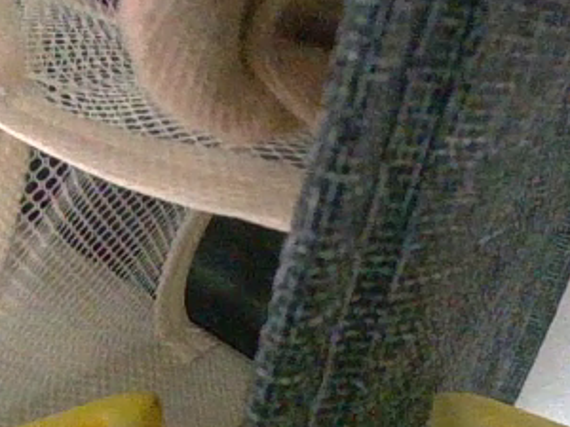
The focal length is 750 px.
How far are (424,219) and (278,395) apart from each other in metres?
0.018

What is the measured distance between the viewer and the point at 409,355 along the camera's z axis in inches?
2.83

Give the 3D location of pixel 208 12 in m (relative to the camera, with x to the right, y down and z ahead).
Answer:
(-0.007, -0.018, 0.065)

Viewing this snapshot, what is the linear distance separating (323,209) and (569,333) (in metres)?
0.108

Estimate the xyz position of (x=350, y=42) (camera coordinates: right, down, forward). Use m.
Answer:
(0.004, -0.010, 0.044)

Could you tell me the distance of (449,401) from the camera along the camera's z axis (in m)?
0.088

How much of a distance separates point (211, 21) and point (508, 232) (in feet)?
0.132

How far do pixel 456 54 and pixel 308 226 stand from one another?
0.053 ft

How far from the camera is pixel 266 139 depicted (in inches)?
3.17

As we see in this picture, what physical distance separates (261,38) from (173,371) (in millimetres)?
115

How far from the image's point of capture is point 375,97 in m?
0.047

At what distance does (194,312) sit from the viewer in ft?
0.623

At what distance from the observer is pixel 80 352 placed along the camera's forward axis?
16.5 cm

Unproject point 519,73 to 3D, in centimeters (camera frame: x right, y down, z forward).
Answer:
(2.0, -1.2, 6.3)

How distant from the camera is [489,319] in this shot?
9.3 centimetres

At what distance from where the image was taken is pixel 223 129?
0.252 ft

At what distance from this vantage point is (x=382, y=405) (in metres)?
0.072
